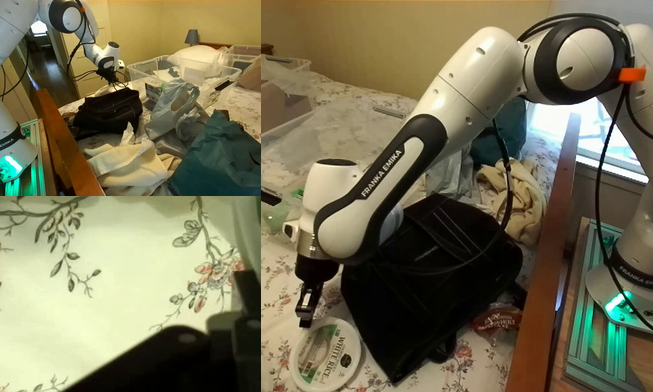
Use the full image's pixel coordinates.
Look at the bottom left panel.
Input: From the camera, how far is the point at x=76, y=326? A rough figure will do. Say it as you would aloud.
Output: twenty-four centimetres
Input: Is the point at x=260, y=280 nearer the camera than the point at x=4, y=363, or is it the reverse?
Output: the point at x=260, y=280
Input: How far is the point at x=22, y=312 from where the picture was taken? A rough figure will do. Say it as you would aloud.
Output: twenty-two centimetres
Input: How far are the point at x=260, y=280 and the point at x=22, y=312 from each other? A rough figure will do. Say it as you would aloud.
Output: eleven centimetres
Input: Guess how far the point at x=84, y=209 is from the lens. A rough figure will do. Say it as you would aloud.
Output: twenty centimetres
